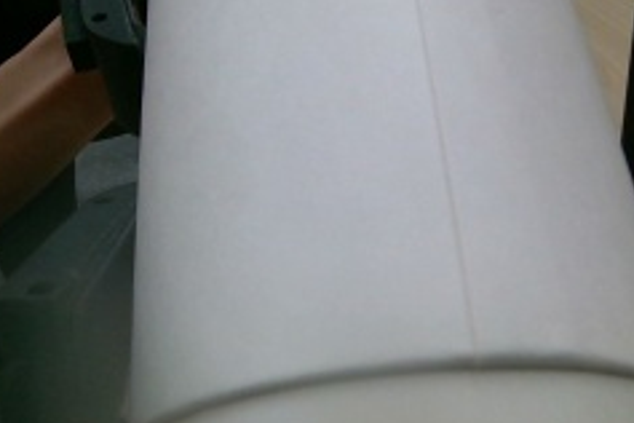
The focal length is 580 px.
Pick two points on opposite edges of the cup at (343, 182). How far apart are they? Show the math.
Real size: about 5.7 cm
Edges: (140, 182), (632, 182)
Size in pixels = 632 - 140 = 492 px
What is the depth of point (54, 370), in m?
0.060
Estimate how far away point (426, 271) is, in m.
0.050
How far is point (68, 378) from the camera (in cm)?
6.1
